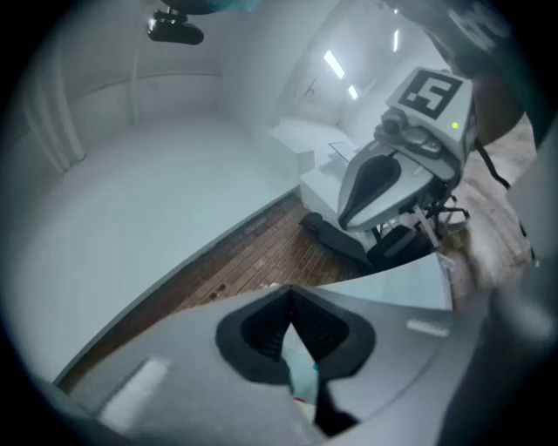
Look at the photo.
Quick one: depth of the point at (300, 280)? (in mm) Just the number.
925

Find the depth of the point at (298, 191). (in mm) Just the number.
1324

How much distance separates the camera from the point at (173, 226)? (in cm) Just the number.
60.5

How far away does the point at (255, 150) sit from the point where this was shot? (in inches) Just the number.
48.8

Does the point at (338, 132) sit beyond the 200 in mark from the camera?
no

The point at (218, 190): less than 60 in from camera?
yes

